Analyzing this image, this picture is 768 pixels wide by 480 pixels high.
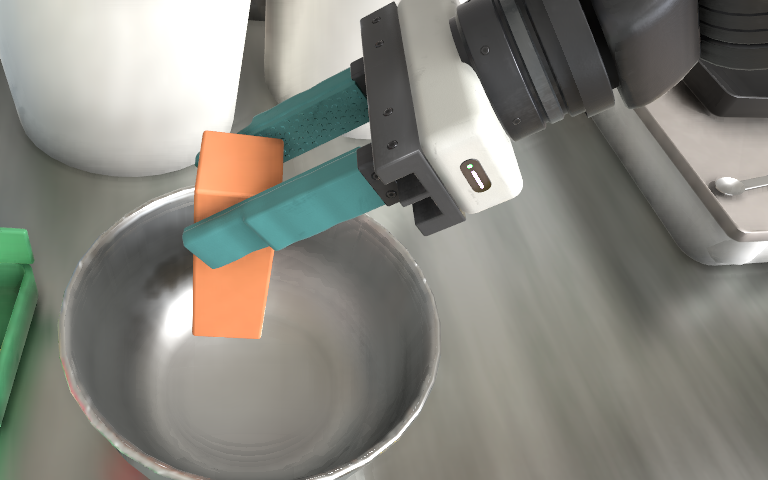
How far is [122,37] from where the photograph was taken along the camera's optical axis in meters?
0.490

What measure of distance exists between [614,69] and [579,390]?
14.06 inches

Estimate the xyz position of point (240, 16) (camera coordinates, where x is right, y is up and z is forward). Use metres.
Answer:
(-0.121, 0.188, 0.559)

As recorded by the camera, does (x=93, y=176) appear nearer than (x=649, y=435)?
No

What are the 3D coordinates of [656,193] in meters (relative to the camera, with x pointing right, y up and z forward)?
(0.296, 0.051, 0.723)

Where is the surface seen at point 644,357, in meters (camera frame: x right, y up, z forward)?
(0.233, -0.105, 0.594)

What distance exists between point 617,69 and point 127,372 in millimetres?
367

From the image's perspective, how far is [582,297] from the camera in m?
0.626

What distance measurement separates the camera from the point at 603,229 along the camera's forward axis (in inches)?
27.51

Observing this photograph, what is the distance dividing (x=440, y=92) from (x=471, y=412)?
0.323 meters

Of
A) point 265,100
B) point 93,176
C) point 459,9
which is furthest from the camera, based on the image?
point 265,100

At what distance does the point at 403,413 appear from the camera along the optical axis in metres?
0.407

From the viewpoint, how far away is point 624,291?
644mm

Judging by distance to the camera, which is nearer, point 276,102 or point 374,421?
point 374,421

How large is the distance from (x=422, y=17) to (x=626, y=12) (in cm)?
9.5

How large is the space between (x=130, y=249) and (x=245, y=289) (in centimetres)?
13.9

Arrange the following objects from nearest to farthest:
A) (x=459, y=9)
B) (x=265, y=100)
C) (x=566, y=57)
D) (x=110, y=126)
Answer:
(x=566, y=57), (x=459, y=9), (x=110, y=126), (x=265, y=100)

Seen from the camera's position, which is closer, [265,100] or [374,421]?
[374,421]

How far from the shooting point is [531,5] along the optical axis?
0.256 metres

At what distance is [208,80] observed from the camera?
0.567 m

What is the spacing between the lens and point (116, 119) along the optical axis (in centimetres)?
54.9

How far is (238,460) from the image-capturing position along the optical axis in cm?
44.9

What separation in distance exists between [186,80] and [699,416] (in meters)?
0.514
